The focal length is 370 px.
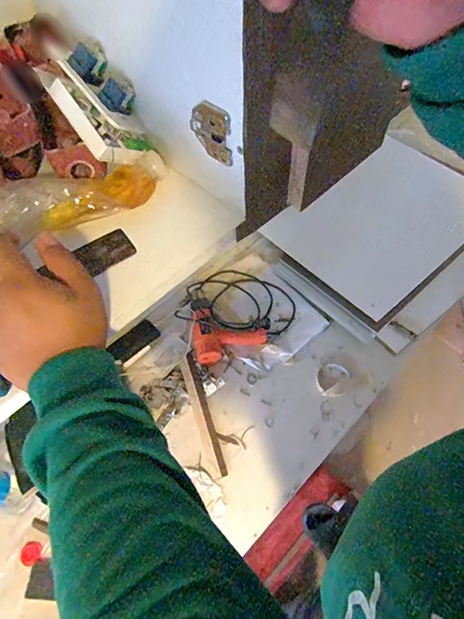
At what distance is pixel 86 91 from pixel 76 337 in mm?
260

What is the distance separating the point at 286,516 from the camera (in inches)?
58.78

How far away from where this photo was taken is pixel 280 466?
870mm

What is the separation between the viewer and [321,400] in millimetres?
912

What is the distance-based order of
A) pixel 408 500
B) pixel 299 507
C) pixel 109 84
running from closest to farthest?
1. pixel 408 500
2. pixel 109 84
3. pixel 299 507

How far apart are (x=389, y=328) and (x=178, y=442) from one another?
610 millimetres

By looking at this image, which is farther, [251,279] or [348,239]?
[251,279]

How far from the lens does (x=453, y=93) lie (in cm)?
23.0

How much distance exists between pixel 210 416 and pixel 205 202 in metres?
0.611

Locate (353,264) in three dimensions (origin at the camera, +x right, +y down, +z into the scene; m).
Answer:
(0.318, -0.118, 0.978)

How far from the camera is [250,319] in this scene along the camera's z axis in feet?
3.276

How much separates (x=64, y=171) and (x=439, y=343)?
2.085m

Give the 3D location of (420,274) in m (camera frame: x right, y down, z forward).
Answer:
(0.464, -0.087, 0.921)

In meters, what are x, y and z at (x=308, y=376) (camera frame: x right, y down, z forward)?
(0.193, 0.170, 0.948)

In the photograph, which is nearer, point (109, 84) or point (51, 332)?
point (51, 332)

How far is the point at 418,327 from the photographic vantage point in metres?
1.705

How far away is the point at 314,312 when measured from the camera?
103.7 centimetres

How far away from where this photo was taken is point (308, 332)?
1005 millimetres

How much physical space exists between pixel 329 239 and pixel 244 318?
306mm

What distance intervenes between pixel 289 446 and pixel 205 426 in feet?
0.667

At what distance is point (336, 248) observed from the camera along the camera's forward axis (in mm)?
983

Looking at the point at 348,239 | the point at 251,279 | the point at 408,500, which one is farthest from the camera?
the point at 251,279

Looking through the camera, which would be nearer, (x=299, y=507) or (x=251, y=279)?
(x=251, y=279)
